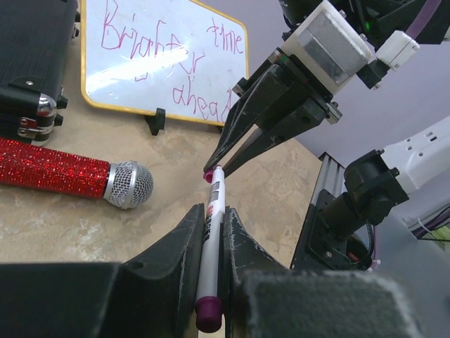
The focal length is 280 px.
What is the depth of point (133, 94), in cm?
38.7
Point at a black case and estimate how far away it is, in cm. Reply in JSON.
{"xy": [38, 29], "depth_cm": 32.5}
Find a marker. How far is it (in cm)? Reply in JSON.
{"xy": [208, 303], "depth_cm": 9.0}
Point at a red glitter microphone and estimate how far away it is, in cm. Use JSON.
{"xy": [29, 165], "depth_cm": 23.6}
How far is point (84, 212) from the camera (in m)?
0.273
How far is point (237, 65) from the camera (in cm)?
52.2
